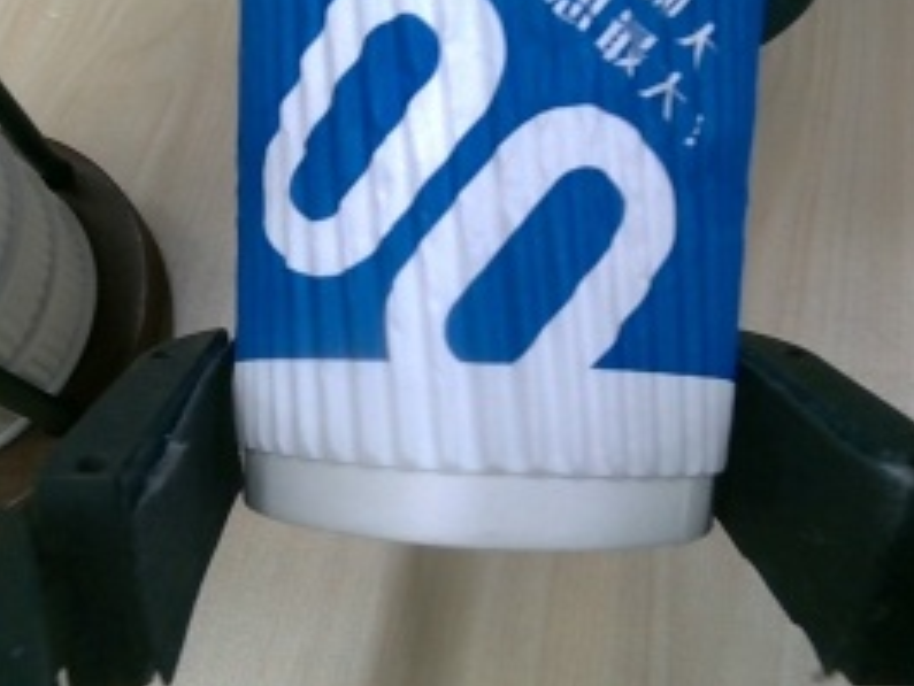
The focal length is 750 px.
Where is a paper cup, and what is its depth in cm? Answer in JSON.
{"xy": [501, 70], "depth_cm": 6.0}
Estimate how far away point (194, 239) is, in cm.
19.3
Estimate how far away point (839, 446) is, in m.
0.067
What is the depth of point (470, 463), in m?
0.070
